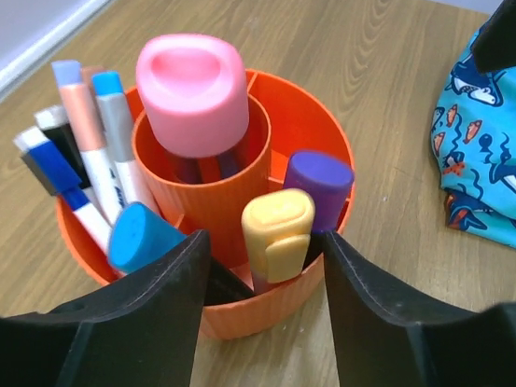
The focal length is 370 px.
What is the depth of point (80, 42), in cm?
38.3
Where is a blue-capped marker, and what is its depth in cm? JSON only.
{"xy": [142, 238], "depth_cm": 12.7}
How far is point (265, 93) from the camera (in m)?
0.229
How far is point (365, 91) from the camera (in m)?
0.356
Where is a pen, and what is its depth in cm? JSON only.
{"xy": [76, 95], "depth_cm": 16.3}
